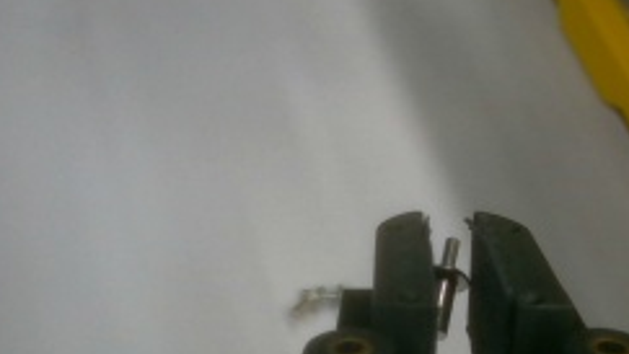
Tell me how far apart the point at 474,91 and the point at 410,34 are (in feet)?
0.135

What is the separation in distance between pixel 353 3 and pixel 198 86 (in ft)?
0.274

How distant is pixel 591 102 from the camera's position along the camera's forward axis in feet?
0.824

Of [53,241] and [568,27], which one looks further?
[568,27]

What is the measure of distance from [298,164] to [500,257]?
15.3 centimetres

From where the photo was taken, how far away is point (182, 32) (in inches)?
10.25

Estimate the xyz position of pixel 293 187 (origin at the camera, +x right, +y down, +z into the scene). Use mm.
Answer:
(-7, 4, 228)

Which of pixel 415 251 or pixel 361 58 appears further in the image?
pixel 361 58

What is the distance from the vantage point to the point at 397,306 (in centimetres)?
7.4

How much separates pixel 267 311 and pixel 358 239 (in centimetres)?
4.4

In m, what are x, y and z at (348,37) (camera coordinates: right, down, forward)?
(0.017, -0.064, 0.263)

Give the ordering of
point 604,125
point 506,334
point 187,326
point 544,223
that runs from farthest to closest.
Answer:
point 604,125, point 544,223, point 187,326, point 506,334

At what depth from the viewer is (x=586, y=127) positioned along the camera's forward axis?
0.245m

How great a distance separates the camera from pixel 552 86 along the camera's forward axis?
10.03 inches

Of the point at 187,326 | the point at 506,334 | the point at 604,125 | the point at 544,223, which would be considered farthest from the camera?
the point at 604,125

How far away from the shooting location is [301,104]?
0.246 metres

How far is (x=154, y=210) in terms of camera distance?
222 millimetres

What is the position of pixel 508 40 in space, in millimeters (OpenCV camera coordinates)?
(94, -66, 266)

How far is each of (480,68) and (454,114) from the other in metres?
0.030

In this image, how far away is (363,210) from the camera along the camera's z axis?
0.224 meters

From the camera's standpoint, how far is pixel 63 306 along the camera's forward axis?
0.205 metres

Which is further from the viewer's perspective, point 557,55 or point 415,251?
point 557,55

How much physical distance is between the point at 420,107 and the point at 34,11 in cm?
16.9
